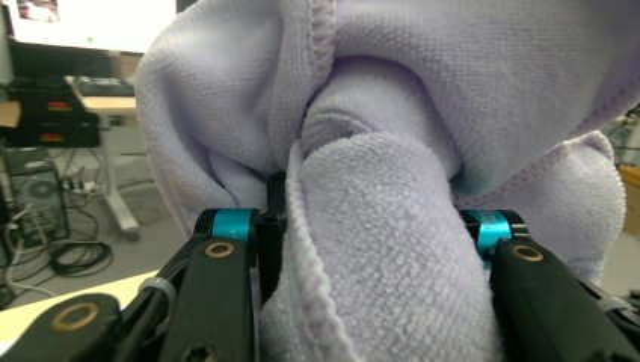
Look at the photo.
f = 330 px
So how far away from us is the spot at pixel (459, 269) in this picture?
2.4 inches
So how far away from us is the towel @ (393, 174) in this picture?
2.6 inches
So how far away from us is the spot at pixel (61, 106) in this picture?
86.9 inches
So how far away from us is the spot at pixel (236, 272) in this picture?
2.6 inches
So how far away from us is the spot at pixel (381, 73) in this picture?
3.2 inches
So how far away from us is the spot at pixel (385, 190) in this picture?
2.6 inches
